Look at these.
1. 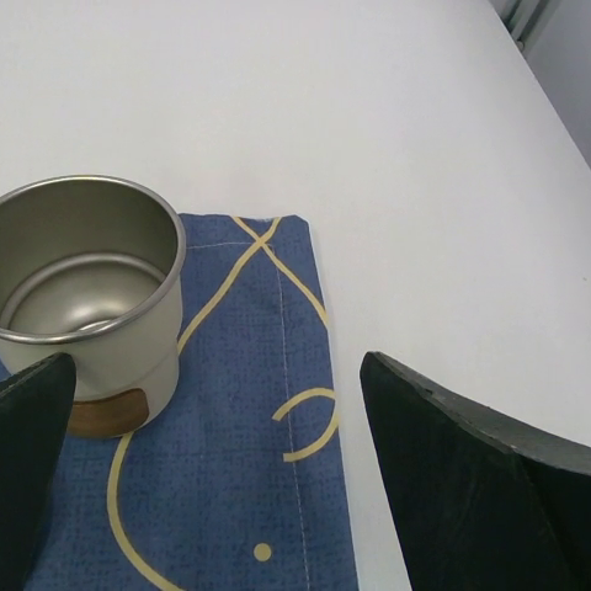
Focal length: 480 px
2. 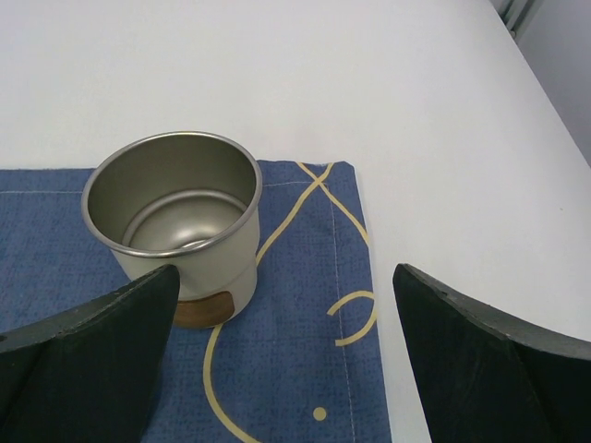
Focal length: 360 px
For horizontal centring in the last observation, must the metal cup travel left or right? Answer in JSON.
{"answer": "right"}
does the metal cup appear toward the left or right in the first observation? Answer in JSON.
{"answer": "left"}
